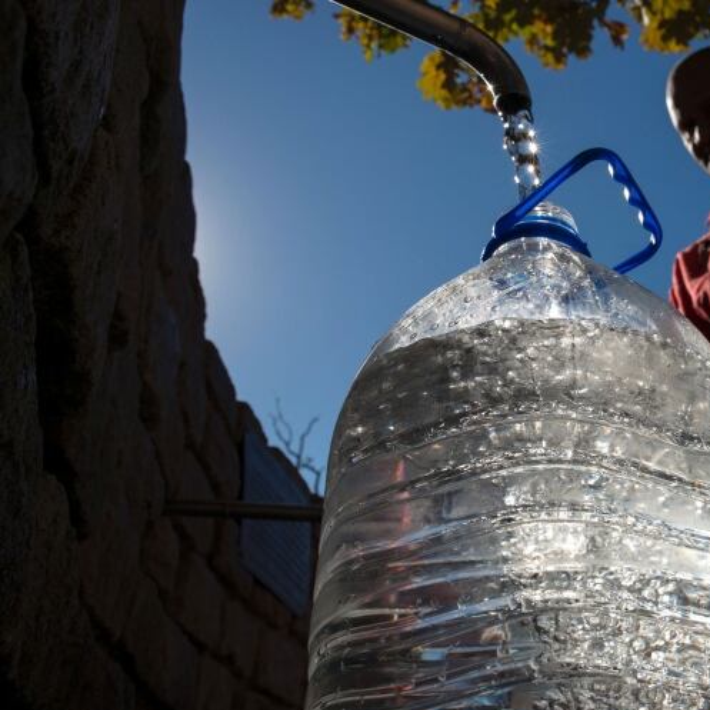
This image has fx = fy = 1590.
(1) What is the Euclidean distance between the large plastic water jug seen at [545, 522] and the blue plastic handle seen at [557, 179]? Tell me briefly.
Solution: Best guess: 144 millimeters.
(2) Please tell me the depth of the blue plastic handle as seen from the camera. Tell me briefly.
Solution: Roughly 670 millimeters.
(3) How far from the camera would you say the large plastic water jug seen at [545, 522] is? Tell me briefly.
Solution: 654 millimeters, roughly.
(4) Give an estimate of the distance between the surface at [439, 530] and the surface at [3, 450]. Tell me briefly.
Solution: I'd say 181 millimeters.
(5) Q: distance between the surface at [382, 549] and the surface at [632, 307]? Tell me briefly.
Solution: Best guess: 165 millimeters.
(6) Tell me the distance from the viewpoint to the surface at [632, 307]. Tell me briefly.
Solution: Somewhere near 743 millimeters.
(7) Does the gap between the lens and the surface at [382, 549] exceed 500 millimeters?
Solution: Yes.
(8) Report the depth value at the surface at [439, 530]. Tell me briefly.
Solution: Approximately 674 millimeters.
